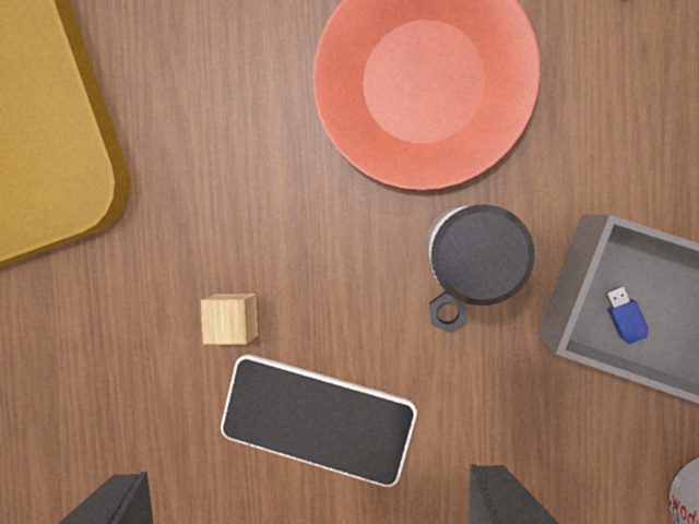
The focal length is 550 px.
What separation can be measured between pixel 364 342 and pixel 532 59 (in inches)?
9.33

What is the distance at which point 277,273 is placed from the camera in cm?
43.6

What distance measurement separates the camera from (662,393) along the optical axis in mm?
409

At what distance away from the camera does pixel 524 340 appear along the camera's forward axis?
417 millimetres

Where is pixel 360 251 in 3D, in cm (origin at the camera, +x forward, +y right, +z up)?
(42.7, 0.9, 0.8)

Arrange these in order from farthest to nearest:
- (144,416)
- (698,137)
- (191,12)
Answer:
1. (144,416)
2. (191,12)
3. (698,137)

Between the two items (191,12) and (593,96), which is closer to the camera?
(593,96)

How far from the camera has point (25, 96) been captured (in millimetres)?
445

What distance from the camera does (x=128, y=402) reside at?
1.512 feet

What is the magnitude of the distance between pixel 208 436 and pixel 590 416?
0.986 ft

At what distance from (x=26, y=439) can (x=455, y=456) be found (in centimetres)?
36.2

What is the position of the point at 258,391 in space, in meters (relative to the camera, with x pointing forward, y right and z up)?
(0.438, -0.072, -0.102)

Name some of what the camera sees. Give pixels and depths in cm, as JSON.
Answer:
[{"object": "phone", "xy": [318, 419], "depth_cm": 43.4}, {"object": "can", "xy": [481, 253], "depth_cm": 28.4}, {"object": "plug", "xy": [626, 316], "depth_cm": 39.4}, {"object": "bin", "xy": [644, 283], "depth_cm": 40.1}, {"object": "nut", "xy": [451, 323], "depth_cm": 41.1}, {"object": "block", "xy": [229, 319], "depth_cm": 40.9}]

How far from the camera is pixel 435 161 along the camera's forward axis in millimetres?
403

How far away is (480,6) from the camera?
387 millimetres

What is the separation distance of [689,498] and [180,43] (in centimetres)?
49.7

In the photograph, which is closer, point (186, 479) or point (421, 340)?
point (421, 340)

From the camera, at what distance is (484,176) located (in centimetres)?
41.1
